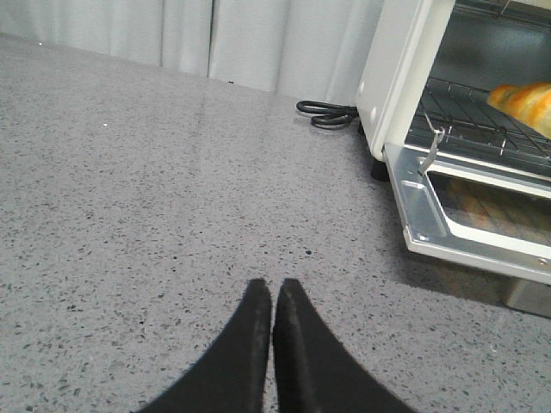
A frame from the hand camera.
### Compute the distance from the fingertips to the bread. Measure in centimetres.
~36.7 cm

